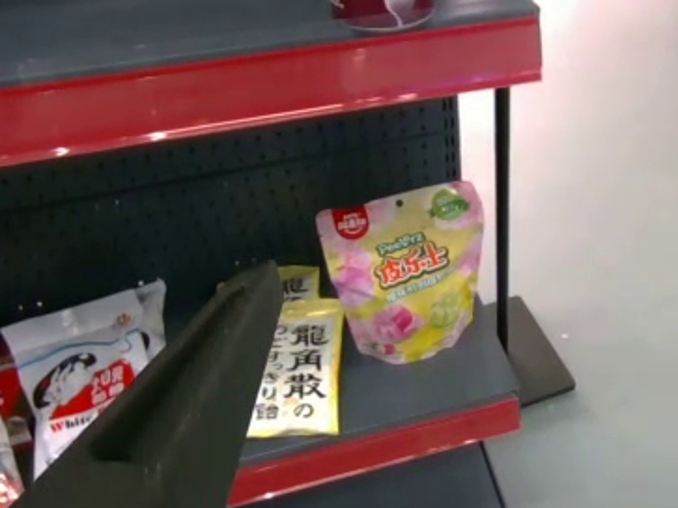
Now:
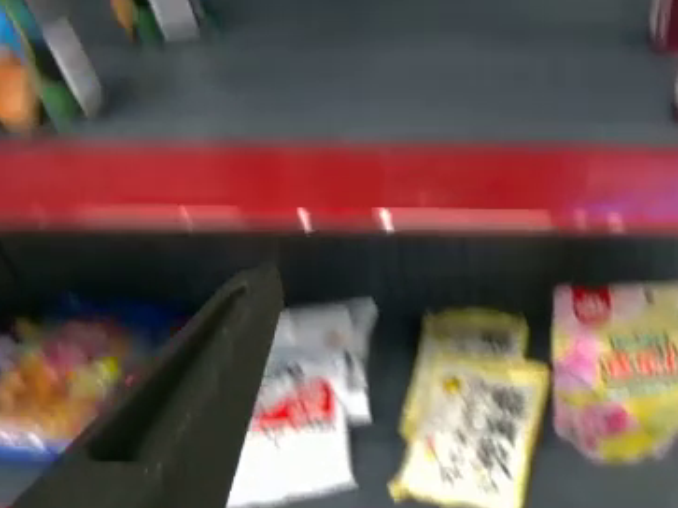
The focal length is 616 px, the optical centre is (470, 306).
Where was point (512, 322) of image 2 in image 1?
[305, 270]
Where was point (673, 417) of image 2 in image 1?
[451, 307]
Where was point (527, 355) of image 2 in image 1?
[321, 293]
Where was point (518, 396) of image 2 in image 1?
[316, 328]
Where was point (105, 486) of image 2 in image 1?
on the gripper
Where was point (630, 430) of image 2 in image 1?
[418, 327]
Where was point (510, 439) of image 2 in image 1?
[316, 366]
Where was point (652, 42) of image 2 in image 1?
out of view
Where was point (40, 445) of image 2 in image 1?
out of view
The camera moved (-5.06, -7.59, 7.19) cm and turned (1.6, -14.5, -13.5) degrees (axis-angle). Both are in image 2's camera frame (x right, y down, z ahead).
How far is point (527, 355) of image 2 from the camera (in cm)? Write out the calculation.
Same point in image 1: (321, 293)
Lens distortion: small
Corrected for the turn = (321, 293) rotated by (-1.6, 14.5, 13.5) degrees = (483, 295)
Shift in y = 295 - 355 = -60 px
Pixels from centre = 295 - 306 = -11 px
Depth = (focal length × move down - pixels from centre × move ahead) / shift = (616 × (-7.59) - (-11) × 7.19) / (-60) = (-4675.44 - (-79.09)) / (-60) = -4596.35 / (-60) = 76.6 cm
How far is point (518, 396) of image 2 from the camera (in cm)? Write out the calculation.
Same point in image 1: (316, 328)
Lens distortion: small
Corrected for the turn = (316, 328) rotated by (-1.6, 14.5, 13.5) degrees = (471, 327)
Shift in y = 327 - 396 = -69 px
Pixels from centre = 327 - 306 = 21 px
Depth = (focal length × move down - pixels from centre × move ahead) / shift = (616 × (-7.59) - 21 × 7.19) / (-69) = (-4675.44 - 150.99) / (-69) = -4826.43 / (-69) = 69.9 cm
